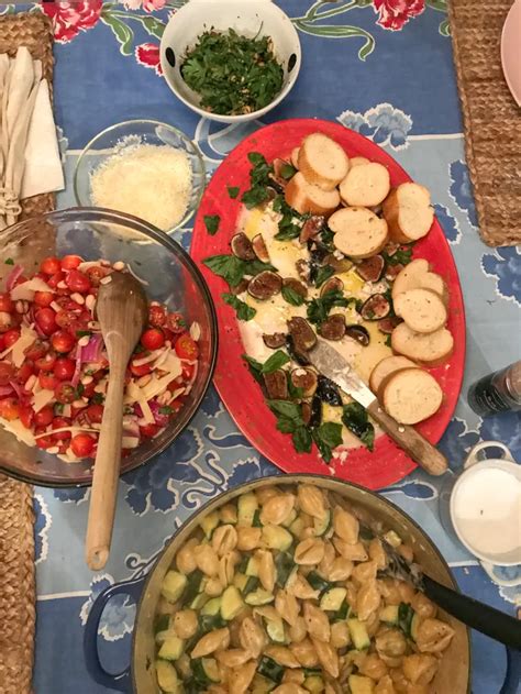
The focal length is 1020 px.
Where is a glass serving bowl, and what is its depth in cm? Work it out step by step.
Position in the image: (131, 139)
Opposite edges: (80, 154), (203, 162)
Size in pixels = √((203 − 80)² + (162 − 154)²) = 123 px
Actual size ≈ 14.0 cm
Distance from the camera = focal length × actual size ÷ size in pixels = 1020 × 14.0 ÷ 123 = 116.1 cm
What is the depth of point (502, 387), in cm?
107.9
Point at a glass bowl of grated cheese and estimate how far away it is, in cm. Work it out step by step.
Position in the image: (142, 173)
Opposite edges: (77, 162), (204, 184)
Size in pixels = √((204 − 77)² + (184 − 162)²) = 129 px
Actual size ≈ 14.5 cm
Distance from the camera = focal length × actual size ÷ size in pixels = 1020 × 14.5 ÷ 129 = 114.7 cm
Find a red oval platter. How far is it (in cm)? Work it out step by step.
Position in the image: (231, 343)
Opposite edges: (261, 129), (369, 488)
Size in pixels = √((369 − 261)² + (488 − 129)²) = 375 px
Actual size ≈ 40.7 cm
Distance from the camera = focal length × actual size ÷ size in pixels = 1020 × 40.7 ÷ 375 = 110.7 cm
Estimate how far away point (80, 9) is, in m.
1.193
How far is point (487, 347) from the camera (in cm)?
115.8
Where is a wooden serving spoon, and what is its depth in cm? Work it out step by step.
Position in the image: (120, 349)
Opposite edges: (96, 569), (126, 274)
Size in pixels = √((126 − 96)² + (569 − 274)²) = 297 px
Actual size ≈ 28.4 cm
Distance from the camera = focal length × actual size ÷ size in pixels = 1020 × 28.4 ÷ 297 = 97.5 cm
